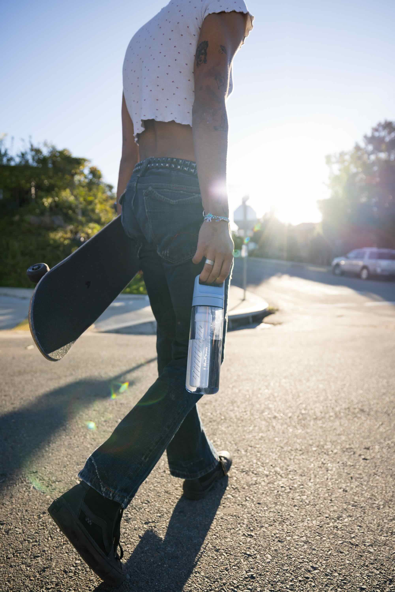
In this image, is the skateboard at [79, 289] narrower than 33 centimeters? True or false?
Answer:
true
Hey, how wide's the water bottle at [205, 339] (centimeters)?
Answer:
6.8 centimeters
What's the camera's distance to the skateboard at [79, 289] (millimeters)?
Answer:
1351 millimeters
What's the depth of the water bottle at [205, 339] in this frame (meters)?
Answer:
1.130 meters
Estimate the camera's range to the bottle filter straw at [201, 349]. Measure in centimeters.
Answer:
112.5 centimeters
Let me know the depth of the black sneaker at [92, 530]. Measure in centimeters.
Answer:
112.7 centimeters
